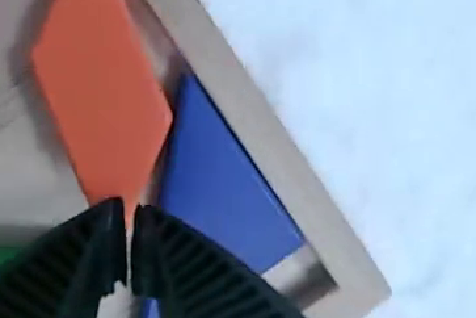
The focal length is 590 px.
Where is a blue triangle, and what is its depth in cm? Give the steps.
Pixel: (214, 189)
Endpoints: (172, 134), (266, 271)
Span in pixels = sqrt((266 - 172)**2 + (271 - 134)**2) = 166 px
True span ~ 4.0 cm
Distance from the camera = focal length * true span / span in pixels = 590 * 4.0 / 166 = 14.2 cm
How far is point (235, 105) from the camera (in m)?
0.14
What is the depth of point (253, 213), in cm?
14.0
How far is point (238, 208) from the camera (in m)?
0.14
